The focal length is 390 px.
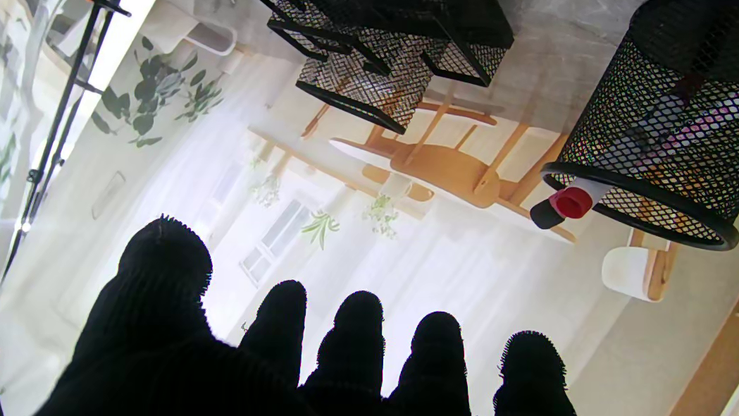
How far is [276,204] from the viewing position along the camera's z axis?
69.8 cm

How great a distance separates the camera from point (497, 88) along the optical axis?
41.6cm

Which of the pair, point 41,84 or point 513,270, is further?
point 41,84

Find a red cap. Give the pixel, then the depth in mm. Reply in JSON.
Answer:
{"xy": [570, 201], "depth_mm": 189}

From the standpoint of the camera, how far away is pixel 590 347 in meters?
0.36

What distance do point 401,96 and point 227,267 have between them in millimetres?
506

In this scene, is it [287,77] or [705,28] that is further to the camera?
[287,77]

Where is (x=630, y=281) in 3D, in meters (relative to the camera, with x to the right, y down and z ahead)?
(0.243, 0.069, 0.375)

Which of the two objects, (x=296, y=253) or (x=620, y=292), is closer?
(x=620, y=292)

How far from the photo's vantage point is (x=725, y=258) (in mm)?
351

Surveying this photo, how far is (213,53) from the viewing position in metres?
0.99

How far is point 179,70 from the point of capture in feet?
3.34

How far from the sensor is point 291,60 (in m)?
0.81

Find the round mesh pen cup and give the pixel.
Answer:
(668, 114)

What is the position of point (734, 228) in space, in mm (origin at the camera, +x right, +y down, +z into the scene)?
(153, 9, 171)

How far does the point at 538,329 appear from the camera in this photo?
391 mm

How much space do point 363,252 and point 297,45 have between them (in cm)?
28.2

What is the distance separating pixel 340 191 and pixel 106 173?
816 mm

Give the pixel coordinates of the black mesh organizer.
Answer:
(385,16)

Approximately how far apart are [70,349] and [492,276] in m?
0.94
